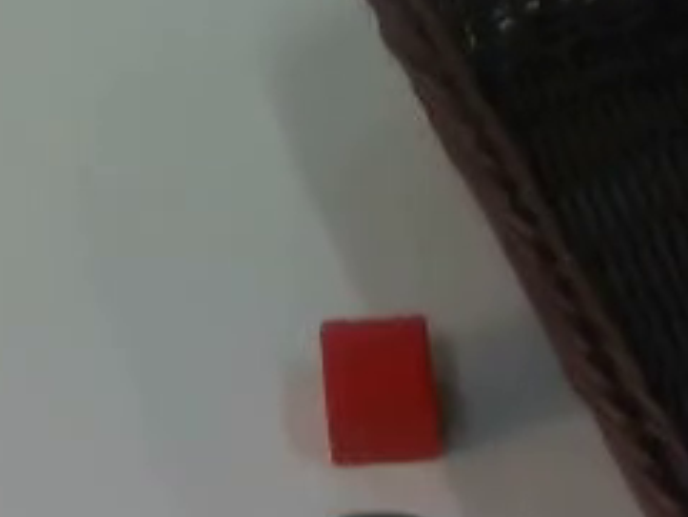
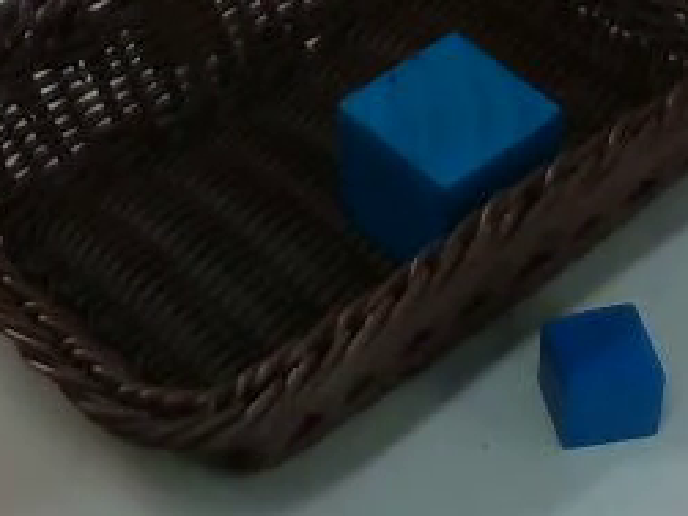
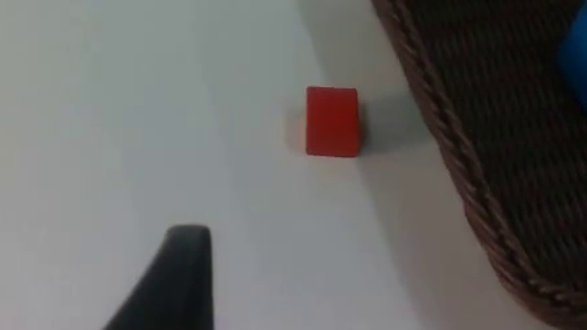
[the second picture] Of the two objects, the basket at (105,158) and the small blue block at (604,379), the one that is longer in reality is the basket.
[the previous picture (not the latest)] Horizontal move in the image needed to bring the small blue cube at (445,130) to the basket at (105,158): left.
